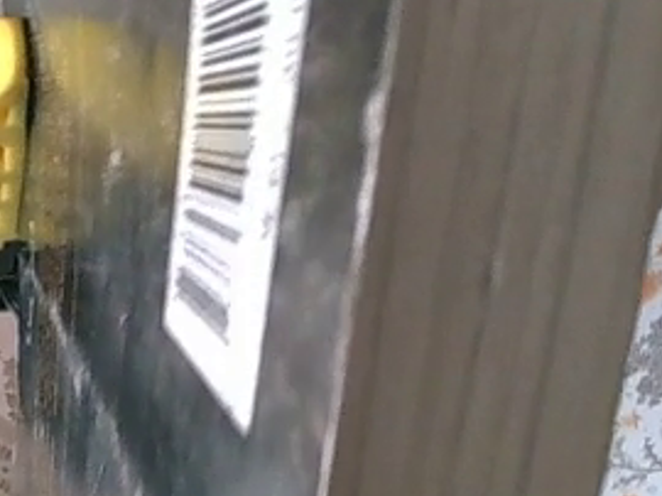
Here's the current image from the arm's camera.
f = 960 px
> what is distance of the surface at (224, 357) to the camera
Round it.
~6 cm
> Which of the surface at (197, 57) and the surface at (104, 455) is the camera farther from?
the surface at (104, 455)
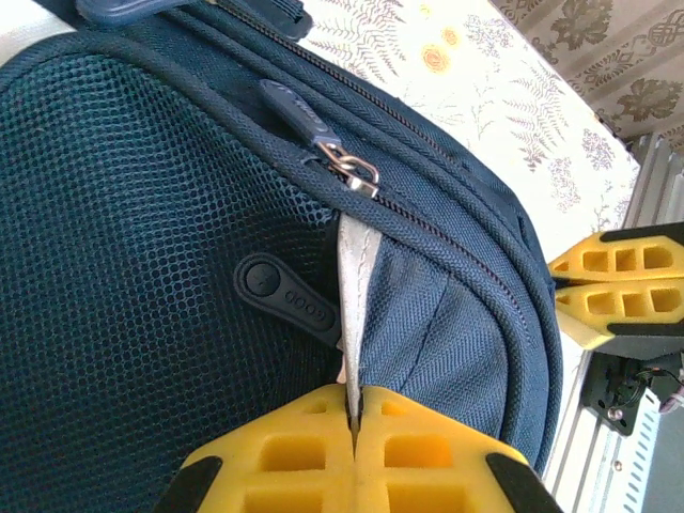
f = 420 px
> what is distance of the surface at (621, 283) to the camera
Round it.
~19 cm
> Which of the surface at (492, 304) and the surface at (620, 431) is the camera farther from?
the surface at (620, 431)
